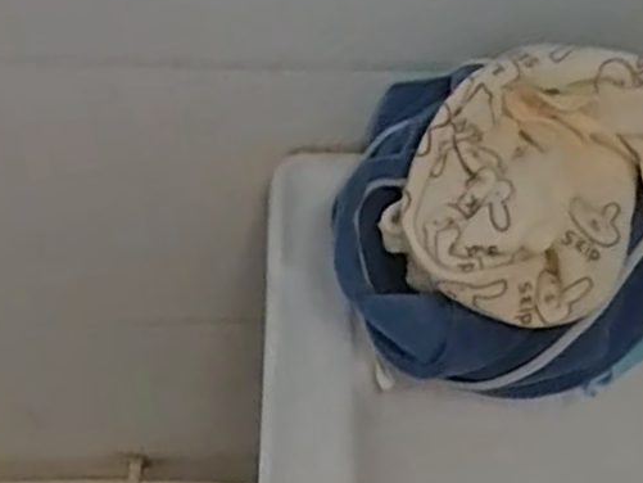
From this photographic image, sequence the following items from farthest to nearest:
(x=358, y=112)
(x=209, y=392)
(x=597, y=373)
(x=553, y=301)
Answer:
(x=209, y=392), (x=358, y=112), (x=597, y=373), (x=553, y=301)

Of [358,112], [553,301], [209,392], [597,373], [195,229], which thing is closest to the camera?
[553,301]

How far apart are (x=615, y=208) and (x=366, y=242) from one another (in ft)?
0.496

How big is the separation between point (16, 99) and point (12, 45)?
2.10 inches

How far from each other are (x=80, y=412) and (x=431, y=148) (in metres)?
0.568

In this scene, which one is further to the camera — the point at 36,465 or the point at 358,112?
the point at 36,465

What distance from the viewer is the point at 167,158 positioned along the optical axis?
709 millimetres

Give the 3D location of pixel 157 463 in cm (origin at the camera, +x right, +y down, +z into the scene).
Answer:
(-17.8, 24.1, 99.3)

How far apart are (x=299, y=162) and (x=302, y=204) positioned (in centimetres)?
4.3

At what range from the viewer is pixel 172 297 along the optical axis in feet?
2.694

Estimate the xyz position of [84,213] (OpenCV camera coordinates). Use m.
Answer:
(-0.195, -0.023, 0.762)

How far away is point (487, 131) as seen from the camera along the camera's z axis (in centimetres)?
52.6

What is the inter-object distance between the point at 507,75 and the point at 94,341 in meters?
0.507

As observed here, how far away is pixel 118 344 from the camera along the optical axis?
86.8 centimetres

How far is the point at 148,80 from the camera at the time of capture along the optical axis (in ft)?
2.108

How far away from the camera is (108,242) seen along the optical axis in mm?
786

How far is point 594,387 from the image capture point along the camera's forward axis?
0.573 m

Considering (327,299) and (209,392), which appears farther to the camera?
(209,392)

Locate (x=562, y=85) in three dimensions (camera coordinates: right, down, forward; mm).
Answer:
(143, -92, 524)

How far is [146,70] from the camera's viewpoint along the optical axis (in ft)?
2.081

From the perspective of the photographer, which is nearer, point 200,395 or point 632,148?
point 632,148

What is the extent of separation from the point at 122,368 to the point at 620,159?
552 millimetres

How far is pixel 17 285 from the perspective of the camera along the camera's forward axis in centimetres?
82.1
